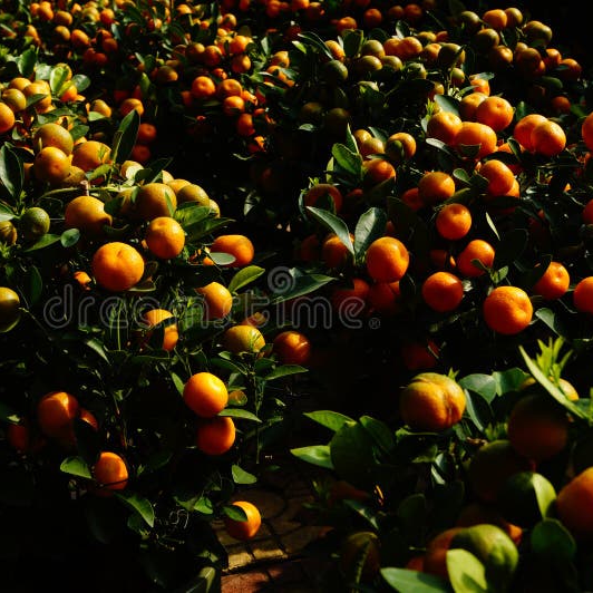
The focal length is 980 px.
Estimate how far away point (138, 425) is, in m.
0.928
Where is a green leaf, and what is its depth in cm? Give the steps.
Location: (352, 453)
Opposite edges: (349, 423), (356, 483)
Span in the image = sqrt((356 - 349)^2 + (483 - 423)^2) = 60 px
Physical span ≈ 4.3 cm
Distance from the camera = focal length * physical span / span in the image = 980 * 4.3 / 60 = 70.2 cm
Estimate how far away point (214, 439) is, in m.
0.883
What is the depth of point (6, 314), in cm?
85.2
